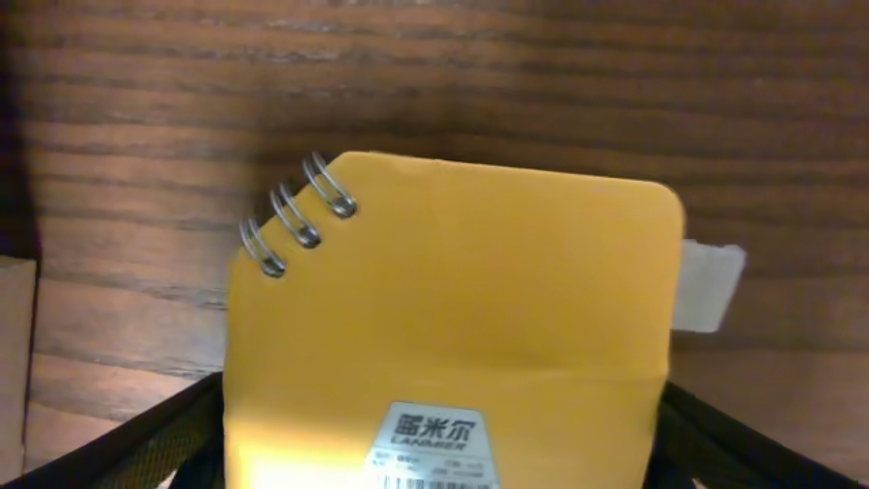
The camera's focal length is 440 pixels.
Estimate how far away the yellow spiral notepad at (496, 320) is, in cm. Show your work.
Real span: about 7.9 cm
Opposite edges: (228, 320), (671, 320)
Apparent span = 671 - 228 = 443 px
Depth = focal length * real span / apparent span = 440 * 7.9 / 443 = 7.8 cm
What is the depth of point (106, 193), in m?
0.09
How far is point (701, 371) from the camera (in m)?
0.10
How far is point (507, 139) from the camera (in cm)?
9.0
